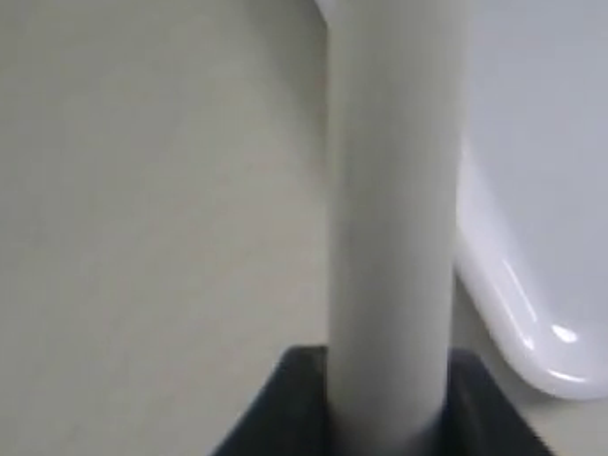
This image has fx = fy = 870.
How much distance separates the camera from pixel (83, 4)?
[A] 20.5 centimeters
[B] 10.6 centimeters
[A]
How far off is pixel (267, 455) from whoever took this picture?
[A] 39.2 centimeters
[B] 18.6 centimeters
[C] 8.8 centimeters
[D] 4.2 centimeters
[C]
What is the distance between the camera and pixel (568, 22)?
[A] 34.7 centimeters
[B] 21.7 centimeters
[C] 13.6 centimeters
[B]
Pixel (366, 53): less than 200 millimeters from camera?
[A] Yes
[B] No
[A]
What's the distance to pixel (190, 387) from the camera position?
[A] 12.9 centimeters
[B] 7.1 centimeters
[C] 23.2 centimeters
[C]
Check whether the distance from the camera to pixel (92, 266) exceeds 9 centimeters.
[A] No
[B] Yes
[B]
